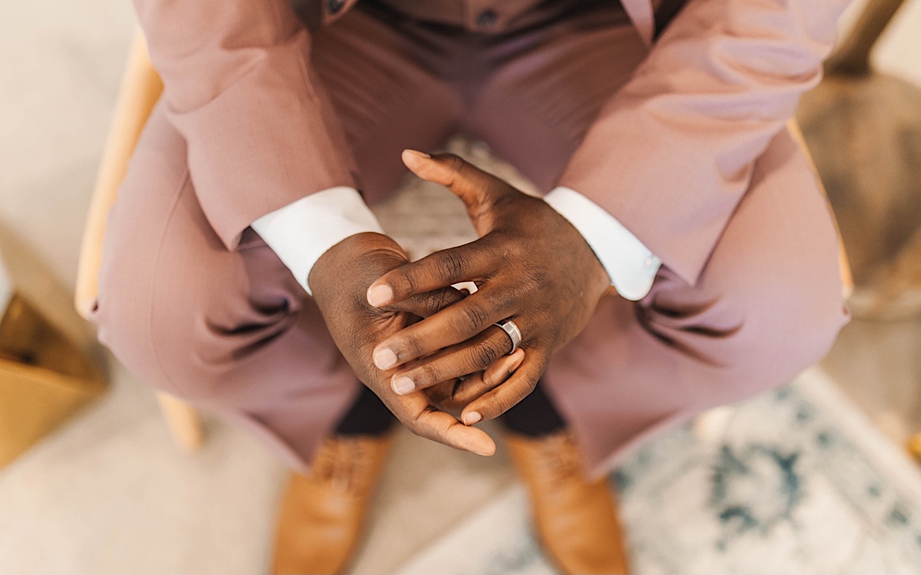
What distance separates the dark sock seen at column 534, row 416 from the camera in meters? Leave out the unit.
0.892
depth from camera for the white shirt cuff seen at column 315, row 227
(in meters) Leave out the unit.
0.577
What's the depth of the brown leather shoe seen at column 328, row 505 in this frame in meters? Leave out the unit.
0.857
